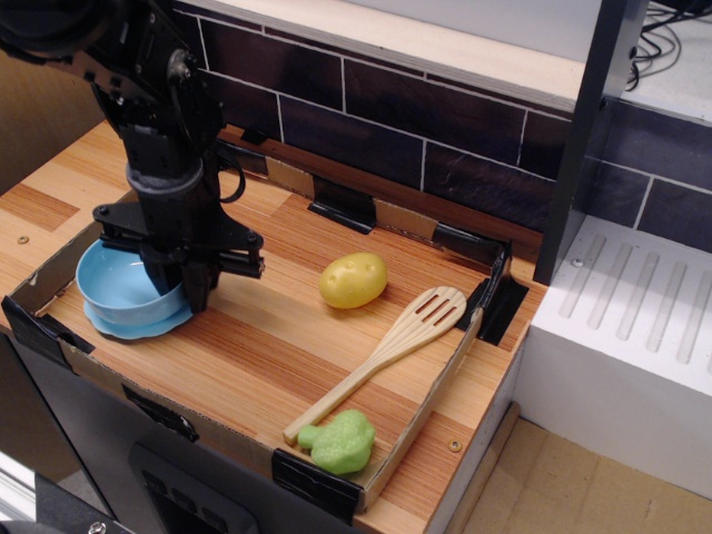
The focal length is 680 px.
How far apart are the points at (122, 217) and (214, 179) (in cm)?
5.7
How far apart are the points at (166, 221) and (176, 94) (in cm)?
9.3
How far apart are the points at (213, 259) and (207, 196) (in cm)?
3.8
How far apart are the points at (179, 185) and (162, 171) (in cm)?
1.1
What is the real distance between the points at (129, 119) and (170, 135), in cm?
2.3
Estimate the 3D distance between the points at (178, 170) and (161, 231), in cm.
5.2
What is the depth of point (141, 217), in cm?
39.8
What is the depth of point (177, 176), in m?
0.35
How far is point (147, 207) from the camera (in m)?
0.37
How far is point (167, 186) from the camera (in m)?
0.35
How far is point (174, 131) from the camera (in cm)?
32.9
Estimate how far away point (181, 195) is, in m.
0.35
